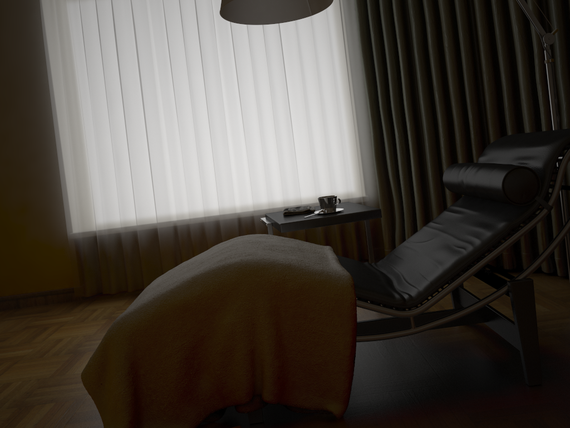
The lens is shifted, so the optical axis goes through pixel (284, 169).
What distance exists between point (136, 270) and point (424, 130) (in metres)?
2.13

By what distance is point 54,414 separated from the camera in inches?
70.0

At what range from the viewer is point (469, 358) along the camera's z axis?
1817 millimetres

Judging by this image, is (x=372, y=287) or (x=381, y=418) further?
(x=372, y=287)

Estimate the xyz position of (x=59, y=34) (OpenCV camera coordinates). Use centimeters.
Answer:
(-152, -91, 332)

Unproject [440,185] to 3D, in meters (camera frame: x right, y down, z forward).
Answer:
(0.94, 0.09, 3.00)

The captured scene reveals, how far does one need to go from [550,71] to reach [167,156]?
2.36m

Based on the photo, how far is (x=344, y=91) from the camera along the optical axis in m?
3.41

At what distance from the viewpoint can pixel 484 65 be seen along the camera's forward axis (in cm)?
278

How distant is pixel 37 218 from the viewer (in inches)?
135

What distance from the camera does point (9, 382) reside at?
2132 millimetres

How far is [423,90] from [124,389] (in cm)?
231

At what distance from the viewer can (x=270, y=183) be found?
337 cm

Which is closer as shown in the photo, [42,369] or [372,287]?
[372,287]

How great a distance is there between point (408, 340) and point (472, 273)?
0.61 metres

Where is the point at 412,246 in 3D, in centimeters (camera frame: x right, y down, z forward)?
(52, 31, 201)

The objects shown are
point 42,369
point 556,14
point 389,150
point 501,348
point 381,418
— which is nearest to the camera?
point 381,418

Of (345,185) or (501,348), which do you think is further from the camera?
(345,185)

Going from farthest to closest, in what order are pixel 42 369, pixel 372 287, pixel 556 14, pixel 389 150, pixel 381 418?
pixel 389 150
pixel 556 14
pixel 42 369
pixel 372 287
pixel 381 418

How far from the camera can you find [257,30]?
11.1 feet

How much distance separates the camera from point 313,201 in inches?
135

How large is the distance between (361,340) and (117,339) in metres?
0.77

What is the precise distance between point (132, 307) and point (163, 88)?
2.03m
